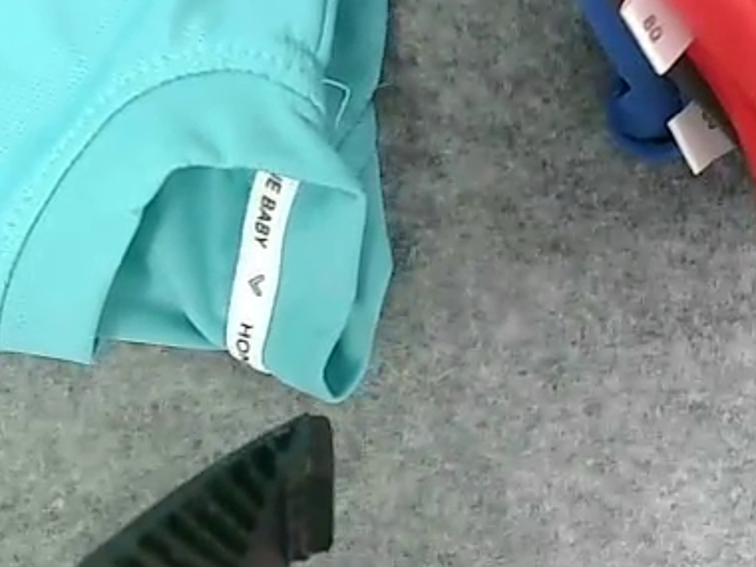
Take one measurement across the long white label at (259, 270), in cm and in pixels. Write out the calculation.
Actual size ≈ 4.2 cm
Edges: (242, 361), (277, 175)
Size in the image = √((277 - 242)² + (361 - 175)²) = 189 px
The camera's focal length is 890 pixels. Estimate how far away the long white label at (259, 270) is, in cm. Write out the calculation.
Distance from the camera = focal length · actual size / size in the image = 890 · 4.2 / 189 = 19.8 cm
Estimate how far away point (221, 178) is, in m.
0.20
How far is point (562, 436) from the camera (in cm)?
23.9
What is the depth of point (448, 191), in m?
0.22
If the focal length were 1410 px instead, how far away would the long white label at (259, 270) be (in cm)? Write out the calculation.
Distance from the camera = focal length · actual size / size in the image = 1410 · 4.2 / 189 = 31.3 cm
